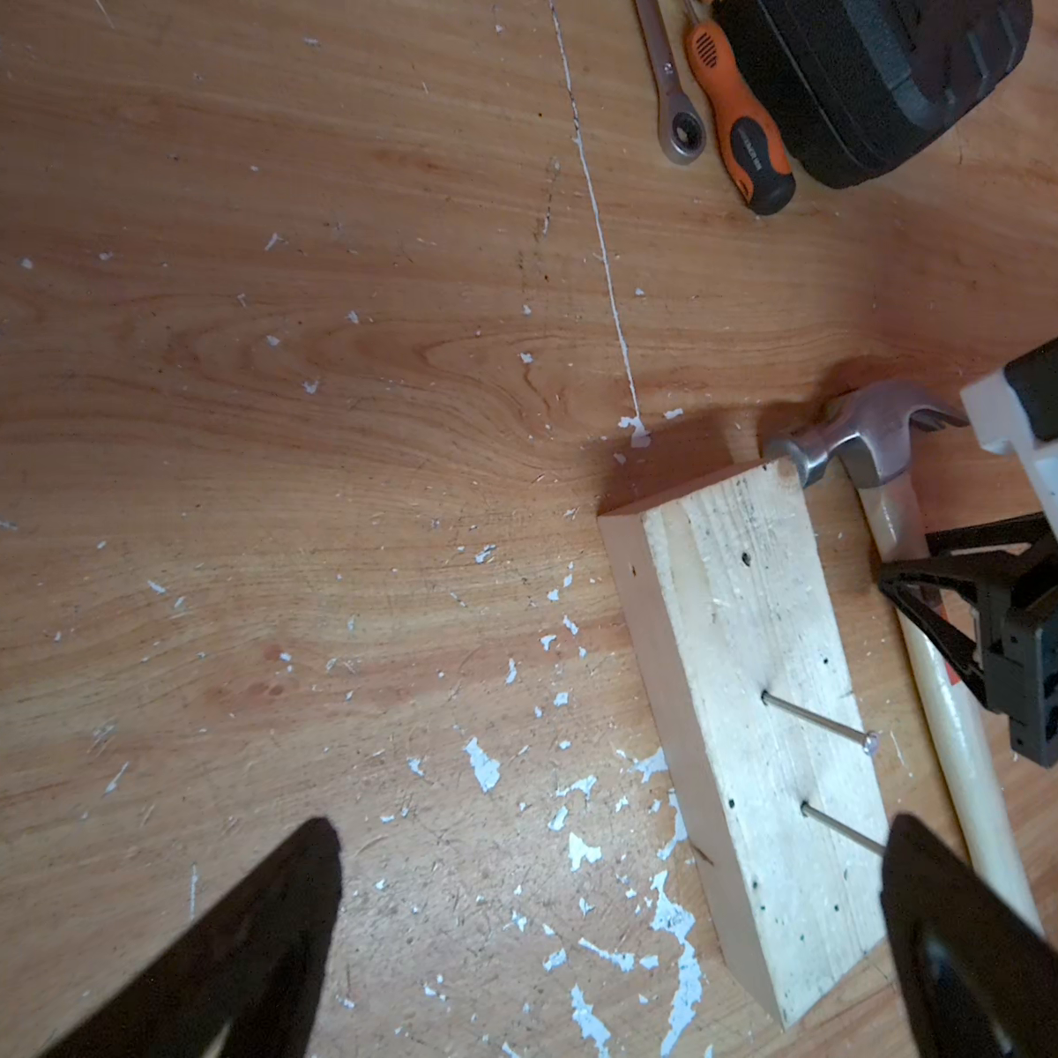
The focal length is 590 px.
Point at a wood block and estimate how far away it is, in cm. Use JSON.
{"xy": [715, 548], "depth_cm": 22.9}
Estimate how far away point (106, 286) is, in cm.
18.0
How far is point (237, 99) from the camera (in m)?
0.198
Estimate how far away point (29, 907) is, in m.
0.165
